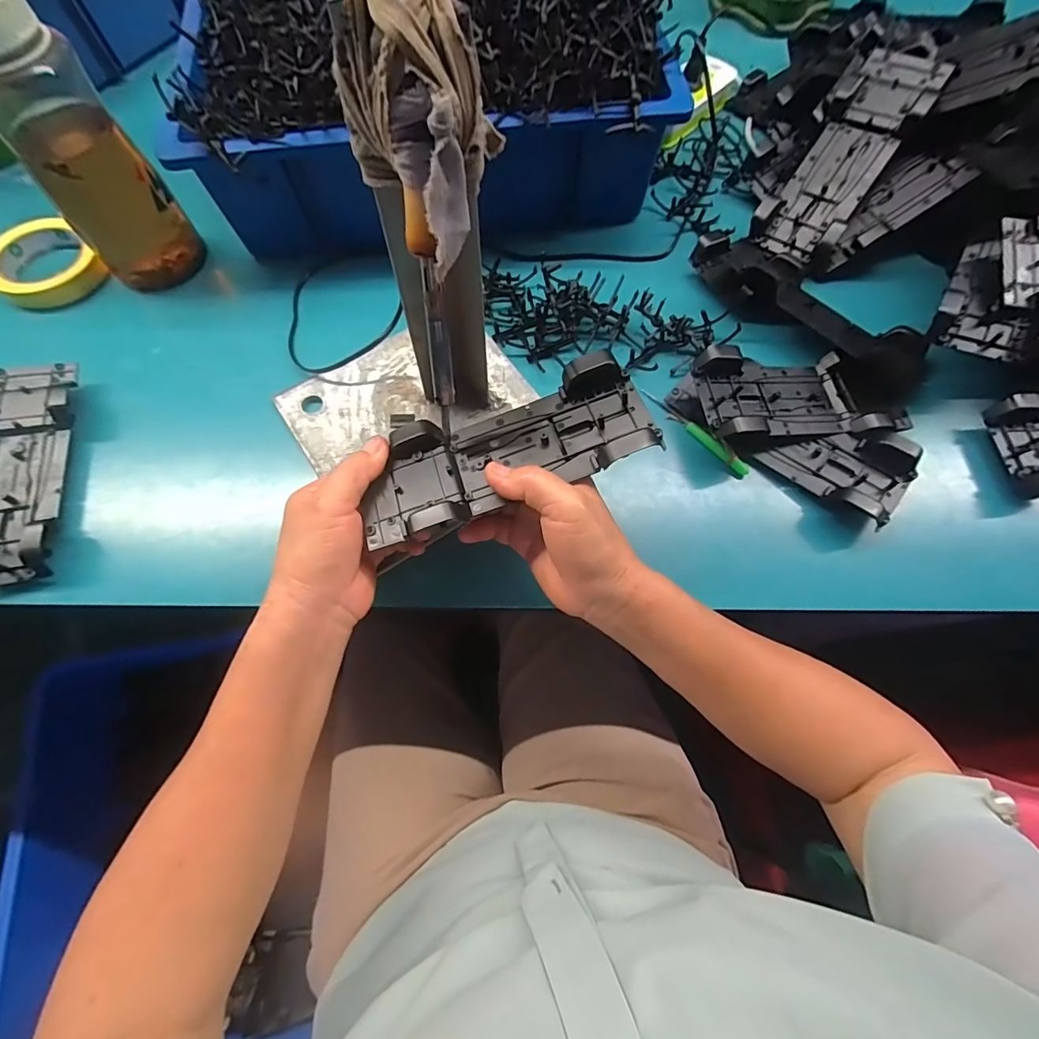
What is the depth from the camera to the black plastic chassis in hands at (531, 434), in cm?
30.4
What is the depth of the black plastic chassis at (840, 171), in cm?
44.5
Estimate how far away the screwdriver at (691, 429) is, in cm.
41.1
